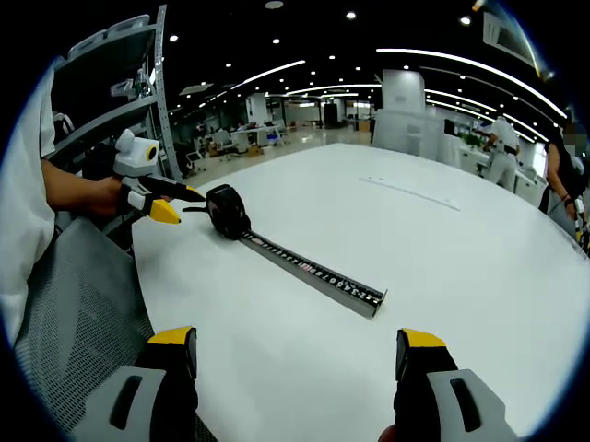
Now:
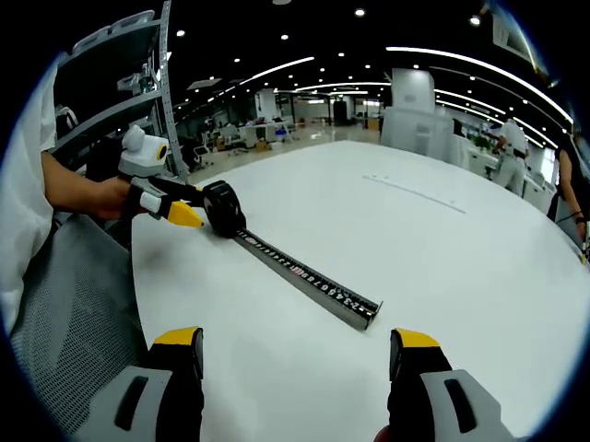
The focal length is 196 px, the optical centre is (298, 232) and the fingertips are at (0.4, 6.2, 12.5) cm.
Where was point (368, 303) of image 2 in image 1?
[374, 292]
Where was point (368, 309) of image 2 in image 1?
[374, 297]
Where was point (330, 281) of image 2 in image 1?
[337, 274]
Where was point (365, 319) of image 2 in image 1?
[372, 306]
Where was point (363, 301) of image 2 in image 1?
[369, 290]
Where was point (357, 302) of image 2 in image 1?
[364, 292]
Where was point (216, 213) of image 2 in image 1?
[220, 216]
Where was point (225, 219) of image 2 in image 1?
[229, 222]
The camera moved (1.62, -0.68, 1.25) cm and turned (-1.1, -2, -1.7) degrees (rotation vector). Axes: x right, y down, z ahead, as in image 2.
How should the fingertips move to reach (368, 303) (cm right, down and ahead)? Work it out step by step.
Match in image 1: (374, 292)
Lens distortion: small
Without the rotation = (374, 292) rotated by (1.1, 2, 1.7) degrees = (380, 291)
Parallax in x = 380 − 368 = 12 px
Pixels from centre = 380 − 298 = 82 px
Depth = (focal length × move right − pixels from centre × move ahead) ÷ parallax = (196 × 1.62 − 82 × 1.25) ÷ 12 = (317.52 − 102.5) ÷ 12 = 215.02 ÷ 12 = 17.9 cm
Right of the camera ≈ 7.1 cm
Down from the camera ≈ 7.2 cm
From the fingertips = (right, down, depth) − fingertips = (7.1, 7.2, 17.9) − (0.4, 6.2, 12.5) = (6.7, 1.0, 5.4) cm
Is that point where the fingertips would close? no
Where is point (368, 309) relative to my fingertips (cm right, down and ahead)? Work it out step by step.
Match in image 1: (374, 297)
Lens distortion: small
Without the rotation = (374, 297) rotated by (1.1, 2, 1.7) degrees = (380, 296)
Parallax in y = 296 − 309 = -13 px
Pixels from centre = 296 − 232 = 64 px
Depth = (focal length × move down − pixels from centre × move ahead) ÷ parallax = (196 × (-0.68) − 64 × 1.25) ÷ (-13) = (-133.28 − 80) ÷ (-13) = -213.28 ÷ (-13) = 16.4 cm
Right of the camera ≈ 6.5 cm
Down from the camera ≈ 7.2 cm
From the fingertips = (right, down, depth) − fingertips = (6.5, 7.2, 16.4) − (0.4, 6.2, 12.5) = (6.1, 1.0, 3.9) cm
Is that point where the fingertips would close? no
